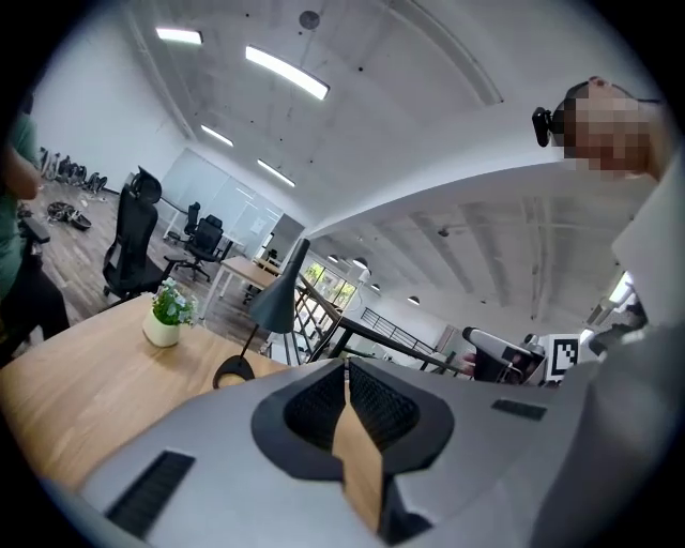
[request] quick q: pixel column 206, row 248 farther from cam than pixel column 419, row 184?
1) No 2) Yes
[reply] 2) Yes
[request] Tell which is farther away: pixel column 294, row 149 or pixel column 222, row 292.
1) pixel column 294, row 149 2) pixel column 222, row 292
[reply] 1) pixel column 294, row 149
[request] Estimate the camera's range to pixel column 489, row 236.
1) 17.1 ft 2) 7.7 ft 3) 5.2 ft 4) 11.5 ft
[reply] 2) 7.7 ft
